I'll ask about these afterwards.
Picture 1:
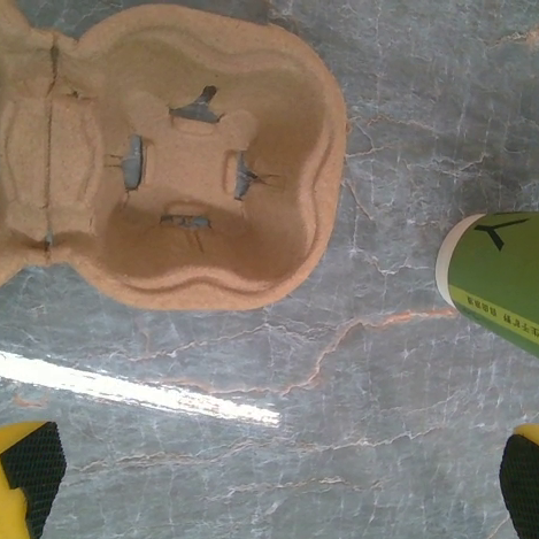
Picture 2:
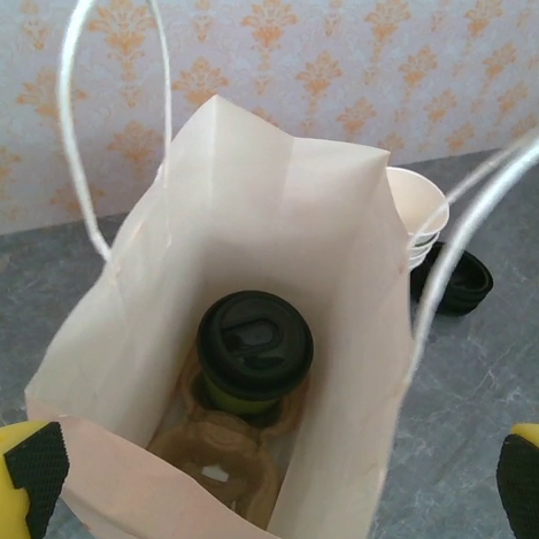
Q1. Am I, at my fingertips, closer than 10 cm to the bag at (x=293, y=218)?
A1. No

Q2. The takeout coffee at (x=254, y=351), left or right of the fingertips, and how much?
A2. 1.9 cm to the left

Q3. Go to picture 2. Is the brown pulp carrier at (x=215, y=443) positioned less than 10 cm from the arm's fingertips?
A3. No

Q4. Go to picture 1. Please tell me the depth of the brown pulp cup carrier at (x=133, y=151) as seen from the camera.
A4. Approximately 19.2 cm

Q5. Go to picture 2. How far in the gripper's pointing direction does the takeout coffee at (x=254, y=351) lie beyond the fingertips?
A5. Approximately 19.7 cm

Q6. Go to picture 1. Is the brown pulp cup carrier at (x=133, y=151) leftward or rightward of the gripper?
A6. Left

